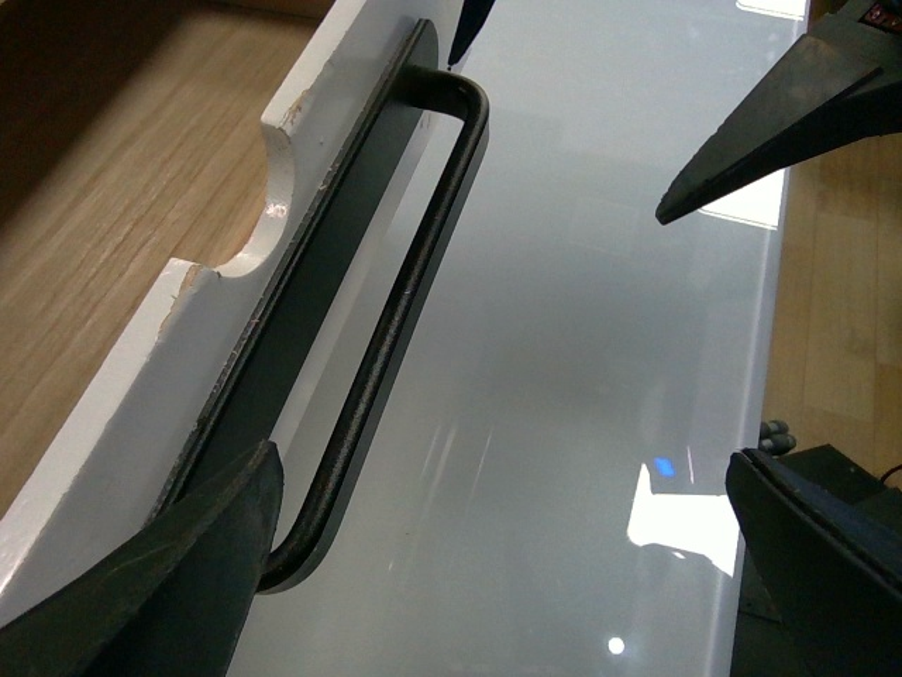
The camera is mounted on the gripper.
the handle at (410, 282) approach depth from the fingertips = 57mm.
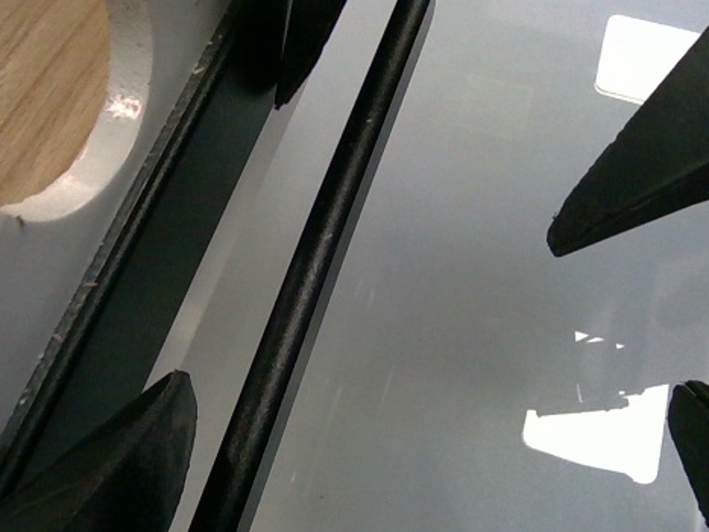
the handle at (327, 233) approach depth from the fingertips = 13mm.
